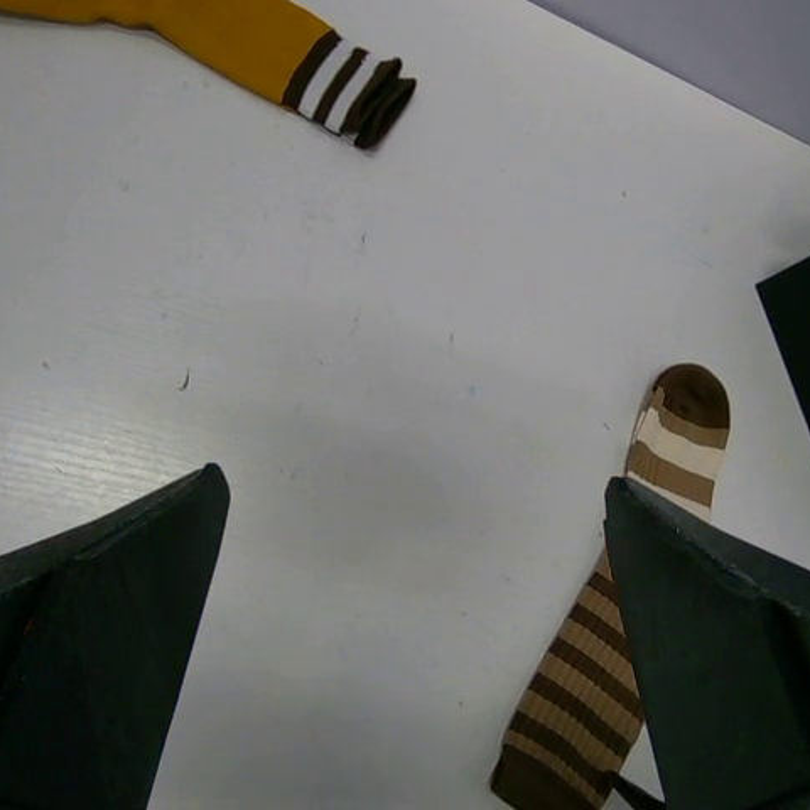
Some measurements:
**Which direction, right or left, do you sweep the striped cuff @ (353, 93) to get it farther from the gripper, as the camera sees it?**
Left

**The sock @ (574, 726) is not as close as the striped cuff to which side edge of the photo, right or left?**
Left

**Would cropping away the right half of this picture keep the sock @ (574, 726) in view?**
No

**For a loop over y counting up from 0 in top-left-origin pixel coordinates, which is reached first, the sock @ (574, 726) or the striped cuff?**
The striped cuff

